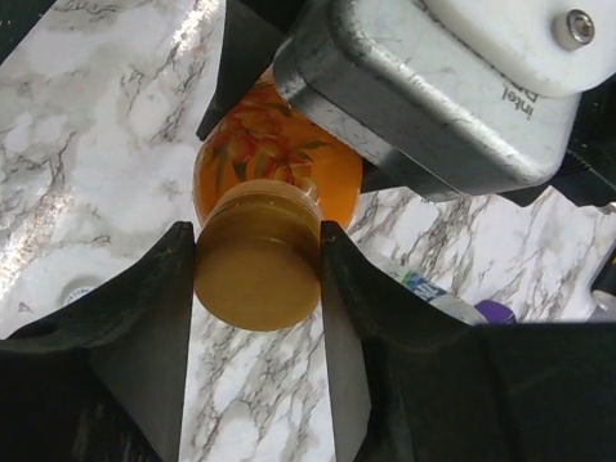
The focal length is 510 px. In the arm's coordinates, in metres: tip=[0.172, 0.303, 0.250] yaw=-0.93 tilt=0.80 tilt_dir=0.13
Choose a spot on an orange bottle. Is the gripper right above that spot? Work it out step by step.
Orange bottle: pixel (273, 176)
Spot straight below the gripper: (258, 234)
Offset right in the picture ≈ 0.011 m
Offset up in the picture ≈ 0.013 m
Picture right, in the arm's axes = (cos(yaw), sin(yaw)) = (cos(-0.93), sin(-0.93)) = (0.598, -0.802)
Picture up, in the arm's axes = (-sin(yaw), cos(yaw)) = (0.802, 0.598)
Move = offset right · picture right + offset up · picture up = 0.011 · (0.598, -0.802) + 0.013 · (0.802, 0.598) = (0.017, -0.001) m
Goal = tip + move = (0.172, 0.303) + (0.017, -0.001) = (0.189, 0.302) m
Distance to move = √(0.017² + (-0.001)²) = 0.017 m
Lined up (within 0.02 m)? 0.017 < 0.02, so yes
